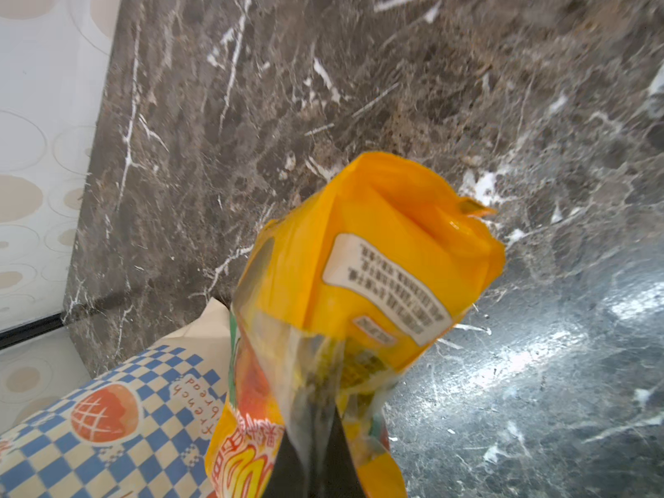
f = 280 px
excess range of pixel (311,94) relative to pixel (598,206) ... 6.5 cm
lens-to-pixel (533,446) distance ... 21.5 cm
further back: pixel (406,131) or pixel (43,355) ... pixel (43,355)
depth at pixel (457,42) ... 18.2 cm
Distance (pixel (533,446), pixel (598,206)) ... 16.4 cm
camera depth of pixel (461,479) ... 24.8 cm
